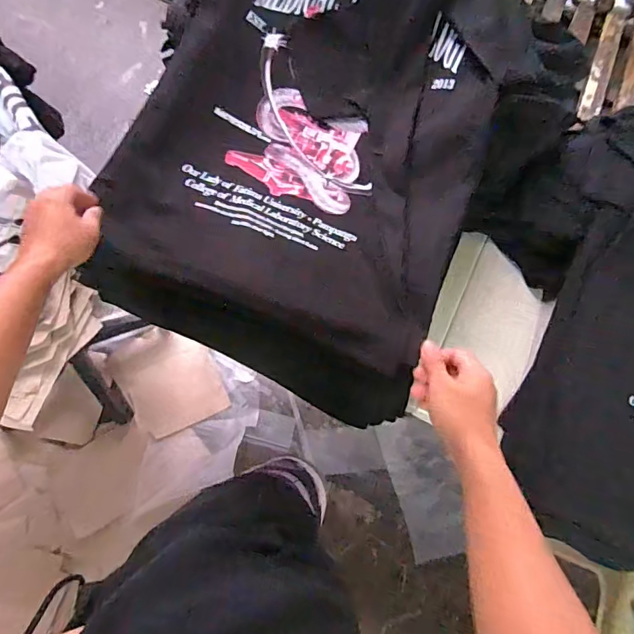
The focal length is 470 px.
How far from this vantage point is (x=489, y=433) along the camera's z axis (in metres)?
0.463

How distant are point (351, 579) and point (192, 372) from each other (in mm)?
709

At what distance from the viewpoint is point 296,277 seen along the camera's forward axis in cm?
65.4

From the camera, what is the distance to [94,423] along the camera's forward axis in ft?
4.409

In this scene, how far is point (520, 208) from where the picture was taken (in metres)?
0.765

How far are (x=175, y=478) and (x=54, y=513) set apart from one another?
0.319 m

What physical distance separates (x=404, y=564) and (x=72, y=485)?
905mm

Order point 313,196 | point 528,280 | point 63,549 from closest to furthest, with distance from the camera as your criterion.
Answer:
point 313,196
point 528,280
point 63,549

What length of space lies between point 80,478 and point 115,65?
152.1 centimetres

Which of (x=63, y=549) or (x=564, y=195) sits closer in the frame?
(x=564, y=195)

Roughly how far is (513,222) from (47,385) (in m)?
0.865

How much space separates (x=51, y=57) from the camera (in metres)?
1.828

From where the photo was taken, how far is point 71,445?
1.312m

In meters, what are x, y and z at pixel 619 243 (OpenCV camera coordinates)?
(0.443, -0.110, 0.710)

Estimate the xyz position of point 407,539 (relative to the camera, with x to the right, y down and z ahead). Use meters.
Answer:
(0.235, 0.581, 1.297)

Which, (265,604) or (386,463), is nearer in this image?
(265,604)

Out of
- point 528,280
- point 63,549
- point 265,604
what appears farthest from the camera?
point 63,549

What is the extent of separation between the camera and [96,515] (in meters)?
1.258

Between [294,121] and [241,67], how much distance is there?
0.113m

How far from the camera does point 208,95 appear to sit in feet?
2.235

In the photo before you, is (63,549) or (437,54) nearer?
(437,54)

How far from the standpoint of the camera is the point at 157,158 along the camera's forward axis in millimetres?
652

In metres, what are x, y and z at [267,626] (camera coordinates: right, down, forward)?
(-0.036, 0.216, 0.346)
